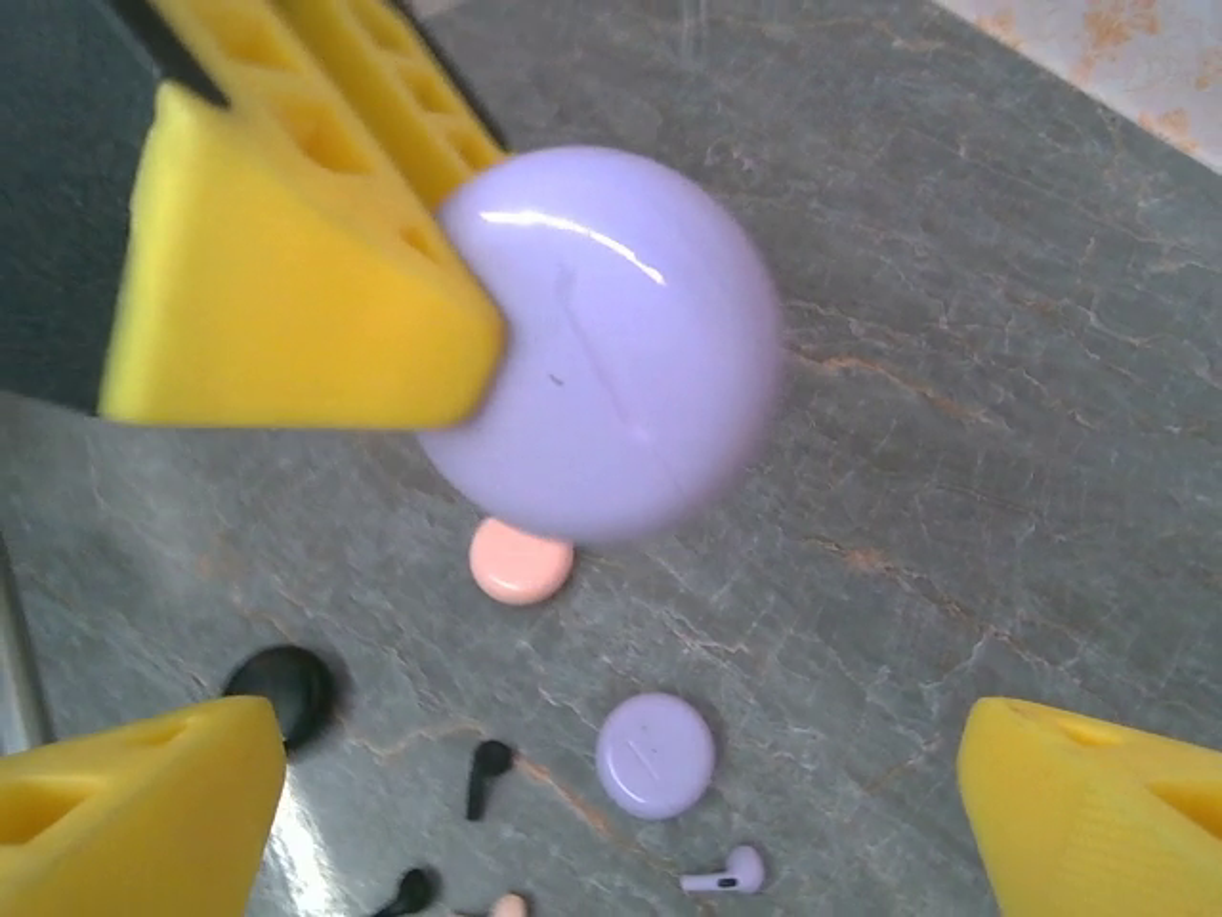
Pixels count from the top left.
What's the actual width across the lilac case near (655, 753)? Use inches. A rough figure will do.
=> approx. 2 inches
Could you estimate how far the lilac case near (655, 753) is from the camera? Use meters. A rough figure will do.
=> approx. 0.30 meters
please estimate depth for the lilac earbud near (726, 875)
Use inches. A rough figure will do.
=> approx. 11 inches
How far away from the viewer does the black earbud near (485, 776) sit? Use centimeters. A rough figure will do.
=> approx. 32 centimeters
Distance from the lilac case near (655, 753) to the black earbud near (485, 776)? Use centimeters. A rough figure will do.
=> approx. 8 centimeters
